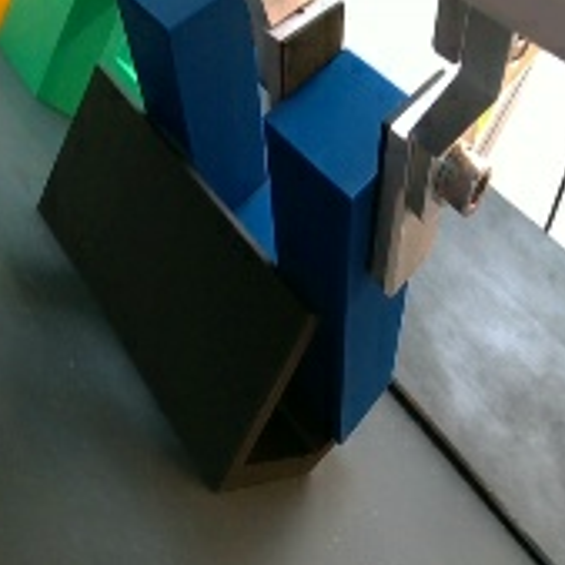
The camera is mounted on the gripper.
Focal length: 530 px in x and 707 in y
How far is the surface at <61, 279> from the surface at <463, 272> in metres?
Estimated: 0.321 m.
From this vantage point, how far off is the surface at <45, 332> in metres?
The camera is 0.154 m from the surface at <45, 332>.
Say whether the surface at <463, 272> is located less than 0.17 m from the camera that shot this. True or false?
false
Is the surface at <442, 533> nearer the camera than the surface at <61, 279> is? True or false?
false
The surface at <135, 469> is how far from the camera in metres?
Roughly 0.136 m from the viewpoint.
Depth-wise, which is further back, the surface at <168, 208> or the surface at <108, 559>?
Probably the surface at <168, 208>.
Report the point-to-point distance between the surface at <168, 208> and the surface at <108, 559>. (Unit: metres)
Approximately 0.088 m.
